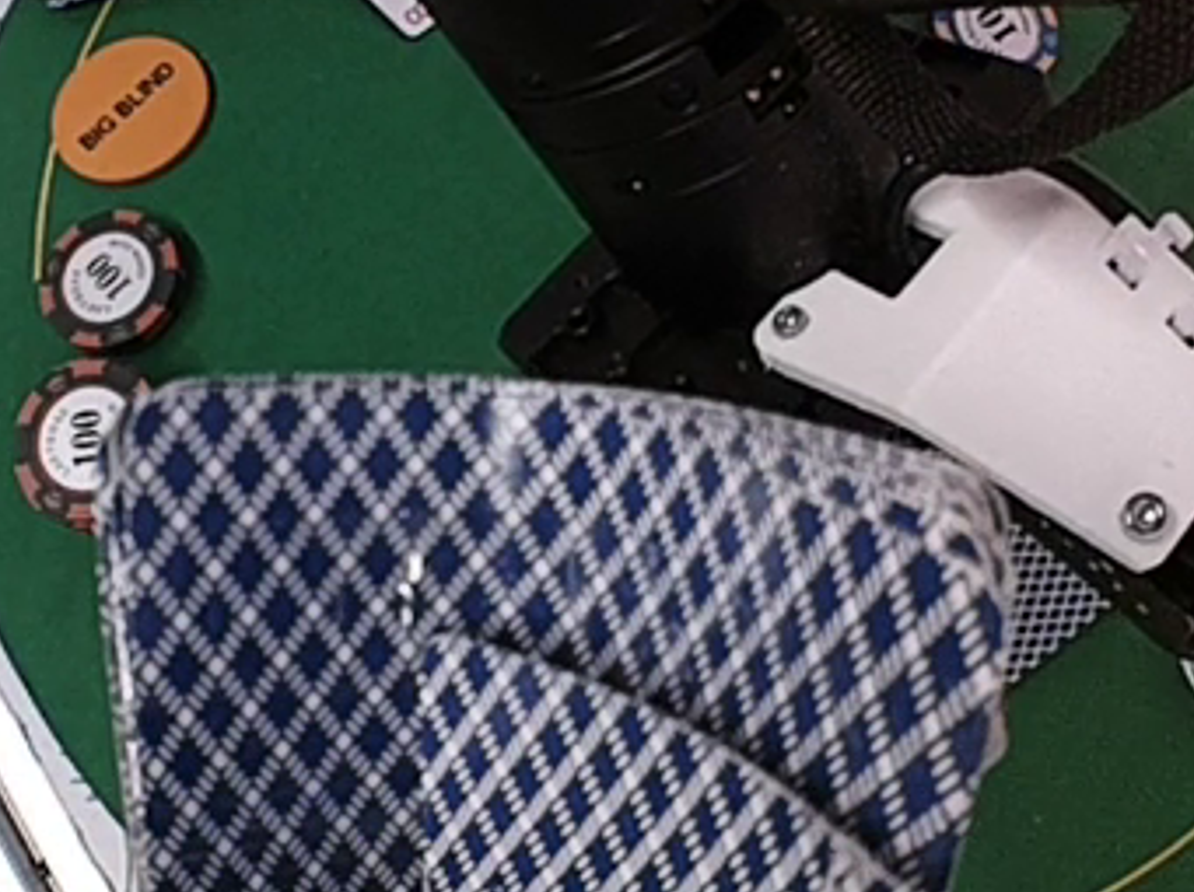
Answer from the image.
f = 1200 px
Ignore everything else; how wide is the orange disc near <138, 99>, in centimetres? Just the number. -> 5
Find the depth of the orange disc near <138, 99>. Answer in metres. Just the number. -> 0.33
